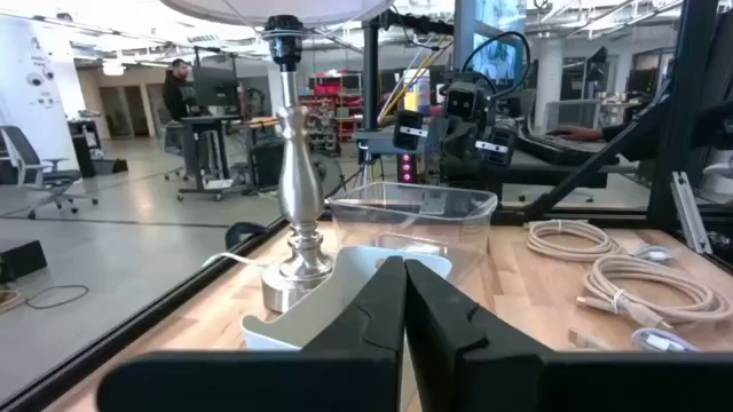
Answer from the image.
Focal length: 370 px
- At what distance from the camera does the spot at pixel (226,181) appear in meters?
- 4.73 meters.
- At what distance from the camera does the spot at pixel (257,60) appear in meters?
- 4.90 meters.
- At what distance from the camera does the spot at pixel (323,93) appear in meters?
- 4.96 meters.
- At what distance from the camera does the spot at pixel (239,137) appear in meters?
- 5.17 meters.
